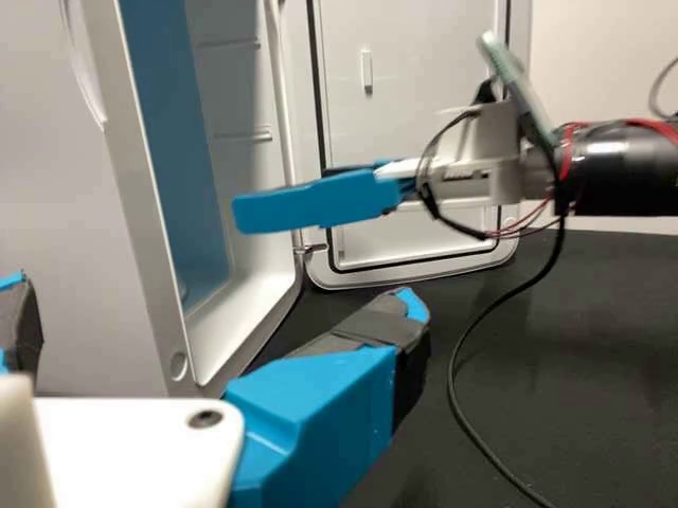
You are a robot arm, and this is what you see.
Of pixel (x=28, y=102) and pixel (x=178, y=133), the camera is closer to pixel (x=28, y=102).
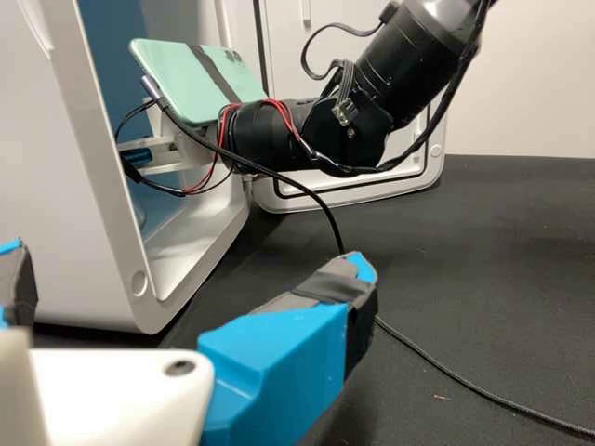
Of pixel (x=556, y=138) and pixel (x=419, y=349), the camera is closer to pixel (x=419, y=349).
